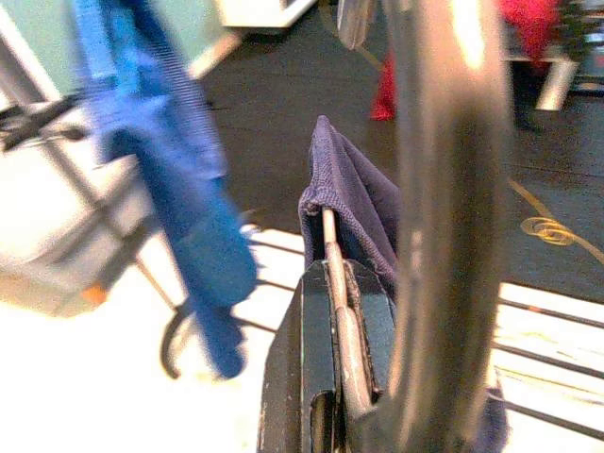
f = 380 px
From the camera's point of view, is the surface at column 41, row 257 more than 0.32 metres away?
Yes

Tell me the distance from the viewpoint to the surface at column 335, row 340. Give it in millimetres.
Around 67 millimetres

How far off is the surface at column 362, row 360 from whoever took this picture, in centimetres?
Around 6.4 centimetres

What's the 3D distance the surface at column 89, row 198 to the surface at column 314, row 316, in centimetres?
Around 61.2 centimetres

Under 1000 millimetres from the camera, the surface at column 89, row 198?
Yes

